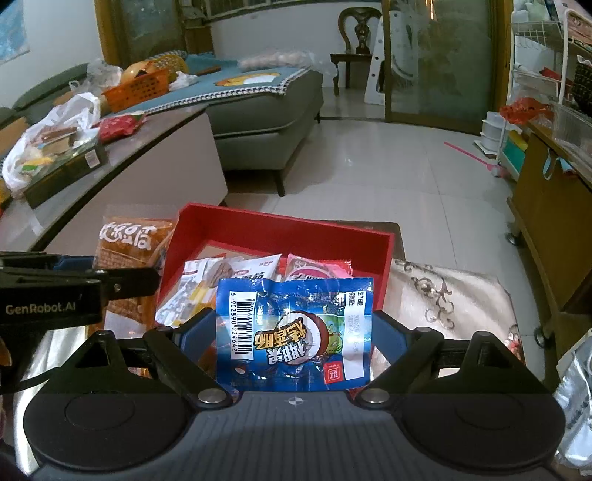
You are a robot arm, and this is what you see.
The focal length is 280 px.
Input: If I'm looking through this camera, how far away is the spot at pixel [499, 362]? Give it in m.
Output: 0.064 meters
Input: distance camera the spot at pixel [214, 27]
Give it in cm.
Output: 234.6 centimeters
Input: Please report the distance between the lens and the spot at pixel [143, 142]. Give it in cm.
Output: 47.8 centimeters
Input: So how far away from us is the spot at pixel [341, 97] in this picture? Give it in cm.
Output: 216.0 centimeters
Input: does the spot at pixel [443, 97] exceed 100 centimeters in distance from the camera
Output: yes
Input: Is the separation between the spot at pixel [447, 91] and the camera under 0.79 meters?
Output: no
